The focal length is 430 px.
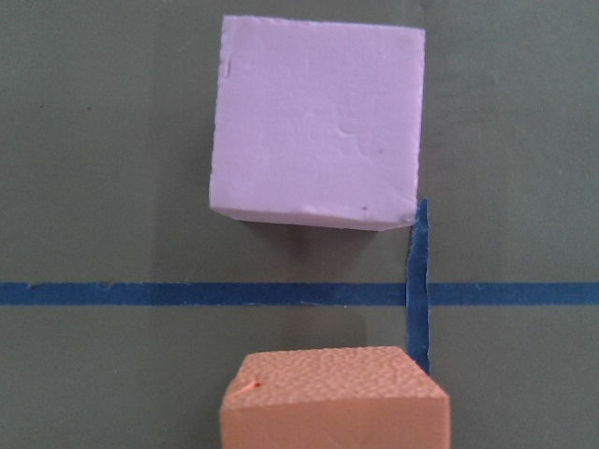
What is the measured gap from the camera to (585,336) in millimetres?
188

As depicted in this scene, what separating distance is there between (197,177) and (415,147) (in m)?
0.099

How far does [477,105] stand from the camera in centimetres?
19.3

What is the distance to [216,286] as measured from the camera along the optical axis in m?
0.188

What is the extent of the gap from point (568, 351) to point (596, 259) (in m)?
0.042

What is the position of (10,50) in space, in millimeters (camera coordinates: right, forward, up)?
(-128, 192, 78)

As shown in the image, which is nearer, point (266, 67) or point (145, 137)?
point (266, 67)

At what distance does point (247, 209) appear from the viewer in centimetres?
13.0

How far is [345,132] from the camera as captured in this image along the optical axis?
0.431 feet

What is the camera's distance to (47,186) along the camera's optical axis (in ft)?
0.621

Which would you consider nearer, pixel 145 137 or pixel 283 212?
pixel 283 212

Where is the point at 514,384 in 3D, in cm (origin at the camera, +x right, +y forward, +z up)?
(9.2, 18.7, -6.8)

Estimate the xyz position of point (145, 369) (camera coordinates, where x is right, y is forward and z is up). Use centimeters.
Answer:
(-6.6, 18.6, -6.2)

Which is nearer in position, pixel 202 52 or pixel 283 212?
pixel 283 212

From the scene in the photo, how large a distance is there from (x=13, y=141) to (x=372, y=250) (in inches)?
6.48

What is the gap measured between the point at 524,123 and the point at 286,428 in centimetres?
16.3

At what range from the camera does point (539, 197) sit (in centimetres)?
19.1

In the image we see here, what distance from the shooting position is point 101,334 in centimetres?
18.6

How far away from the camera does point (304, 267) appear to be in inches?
7.42

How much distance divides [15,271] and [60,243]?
23 mm

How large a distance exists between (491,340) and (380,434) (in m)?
0.098
